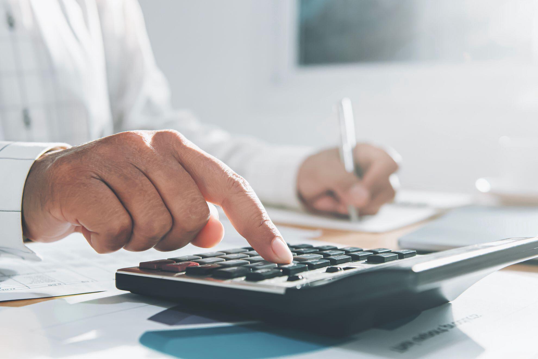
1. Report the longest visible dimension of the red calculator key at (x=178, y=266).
approx. 21 millimeters
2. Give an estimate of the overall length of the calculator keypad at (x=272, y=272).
approx. 162 millimeters
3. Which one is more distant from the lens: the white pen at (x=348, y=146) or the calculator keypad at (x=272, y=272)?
the white pen
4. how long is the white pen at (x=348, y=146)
approx. 119 millimeters
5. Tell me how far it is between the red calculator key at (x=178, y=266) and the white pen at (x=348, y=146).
approx. 356 millimeters
